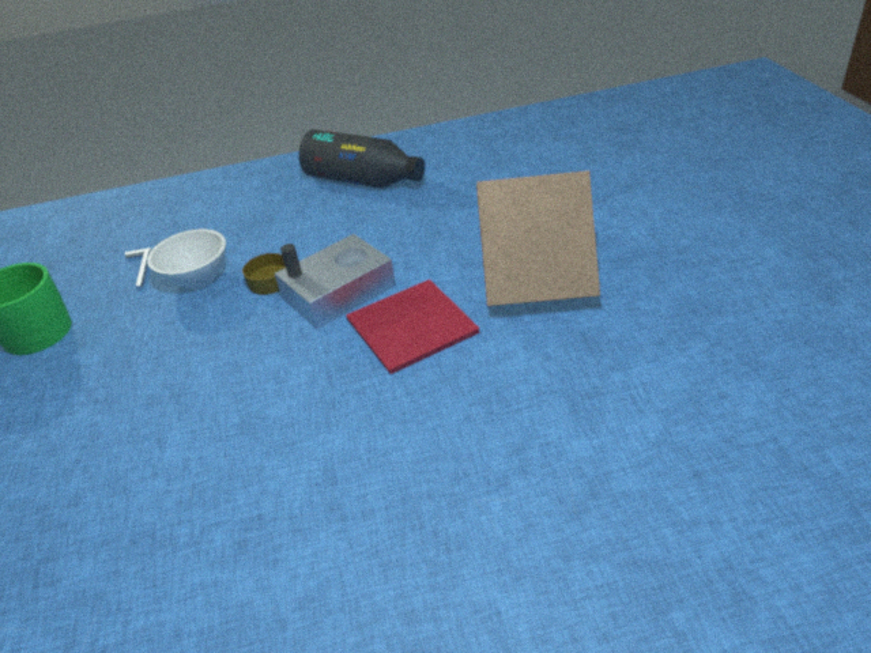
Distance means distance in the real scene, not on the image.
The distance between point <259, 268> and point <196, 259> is 7.9 cm.
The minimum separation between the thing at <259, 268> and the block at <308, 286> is 1.5 cm.
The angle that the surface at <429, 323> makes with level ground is 0 deg.
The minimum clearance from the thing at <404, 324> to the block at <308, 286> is 0.9 cm.
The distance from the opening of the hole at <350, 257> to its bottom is 1.7 cm.
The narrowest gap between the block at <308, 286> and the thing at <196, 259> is 7.5 cm.
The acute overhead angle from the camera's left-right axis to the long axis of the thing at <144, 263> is 80 deg.
